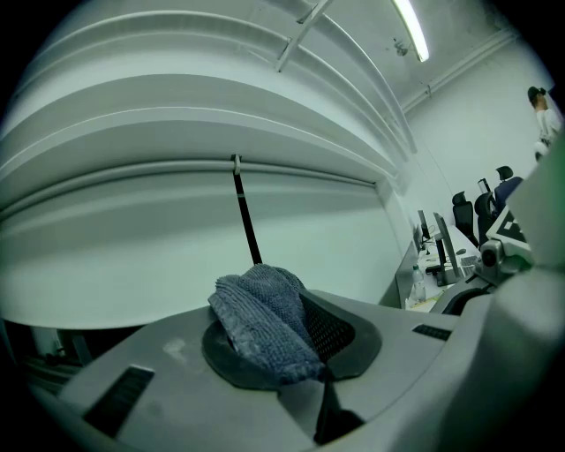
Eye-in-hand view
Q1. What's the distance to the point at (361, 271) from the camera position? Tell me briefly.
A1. I'd estimate 80.8 centimeters.

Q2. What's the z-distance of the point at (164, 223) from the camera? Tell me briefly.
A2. Depth: 38.2 centimeters.

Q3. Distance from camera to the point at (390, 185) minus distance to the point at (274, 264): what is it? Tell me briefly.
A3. It's 85.6 centimeters farther away.

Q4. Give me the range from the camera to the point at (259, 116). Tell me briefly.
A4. The depth is 58.0 centimeters.

